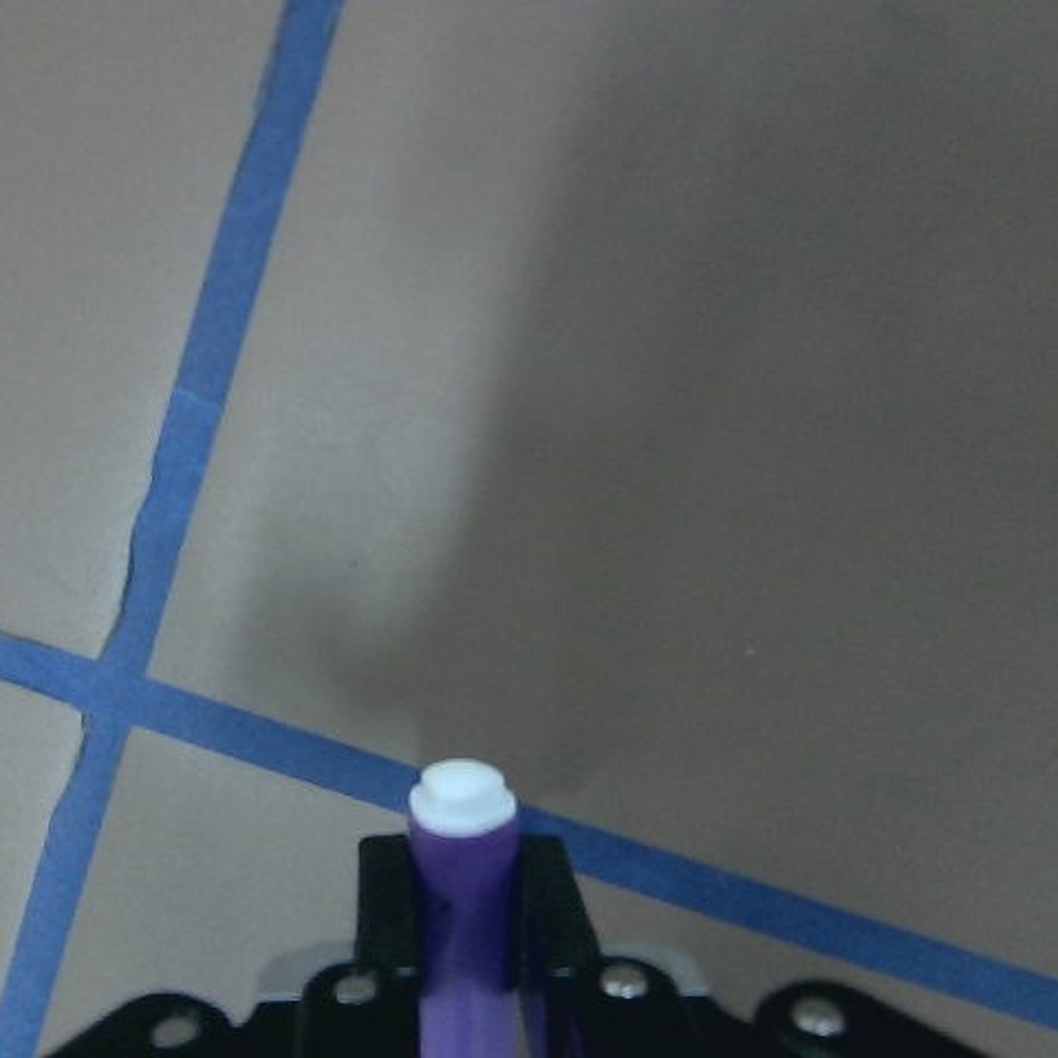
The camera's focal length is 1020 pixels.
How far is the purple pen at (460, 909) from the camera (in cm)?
13.9
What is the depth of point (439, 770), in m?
0.149
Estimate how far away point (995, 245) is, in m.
0.171
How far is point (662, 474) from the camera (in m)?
0.182
